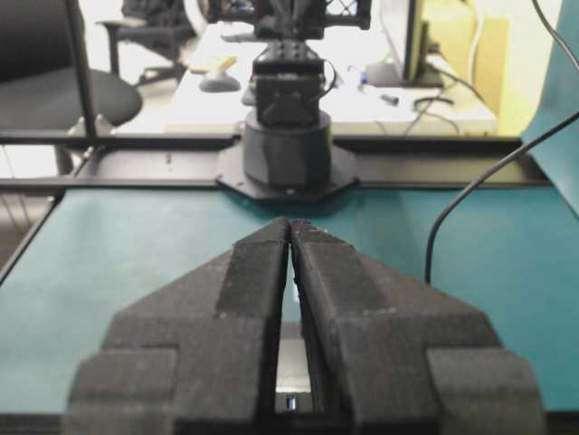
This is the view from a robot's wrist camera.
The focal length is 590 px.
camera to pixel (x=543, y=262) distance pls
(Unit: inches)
About 26.3 in.
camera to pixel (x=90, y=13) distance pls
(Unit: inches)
About 101.3 in.
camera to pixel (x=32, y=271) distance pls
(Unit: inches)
About 24.5 in.
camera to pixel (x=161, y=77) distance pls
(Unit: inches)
About 117.9 in.
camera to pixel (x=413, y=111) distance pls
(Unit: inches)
About 44.3 in.
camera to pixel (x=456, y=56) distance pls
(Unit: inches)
About 66.8 in.
